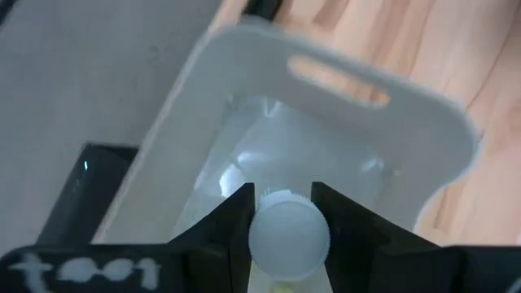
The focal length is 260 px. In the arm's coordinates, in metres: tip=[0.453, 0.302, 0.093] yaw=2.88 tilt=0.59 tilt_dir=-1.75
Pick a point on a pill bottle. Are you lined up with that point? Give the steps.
Pill bottle: at (286, 236)
Spot straight below the gripper: (286, 195)
Offset right in the picture ~ -0.001 m
Offset up in the picture ~ -0.015 m
Picture right, in the arm's axes = (cos(yaw), sin(yaw)) = (cos(2.88), sin(2.88)) = (-0.966, 0.259)
Picture up, in the arm's axes = (-sin(yaw), cos(yaw)) = (-0.259, -0.966)
Move = offset right * picture right + offset up * picture up = -0.001 * (-0.966, 0.259) + (-0.015) * (-0.259, -0.966) = (0.005, 0.014) m
Target = tip + move = (0.453, 0.302) + (0.005, 0.014) = (0.458, 0.316) m
Distance to move = sqrt(0.005**2 + 0.014**2) = 0.015 m
Lined up (within 0.02 m)? 0.015 < 0.02, so yes
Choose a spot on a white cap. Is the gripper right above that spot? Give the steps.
White cap: at (286, 220)
Spot straight below the gripper: (286, 195)
Offset right in the picture ~ -0.002 m
Offset up in the picture ~ -0.010 m
Picture right, in the arm's axes = (cos(yaw), sin(yaw)) = (cos(2.88), sin(2.88)) = (-0.966, 0.259)
Picture up, in the arm's axes = (-sin(yaw), cos(yaw)) = (-0.259, -0.966)
Move = offset right * picture right + offset up * picture up = -0.002 * (-0.966, 0.259) + (-0.010) * (-0.259, -0.966) = (0.005, 0.009) m
Target = tip + move = (0.453, 0.302) + (0.005, 0.009) = (0.458, 0.311) m
Distance to move = sqrt(0.005**2 + 0.009**2) = 0.010 m
Lined up (within 0.02 m)? 0.010 < 0.02, so yes
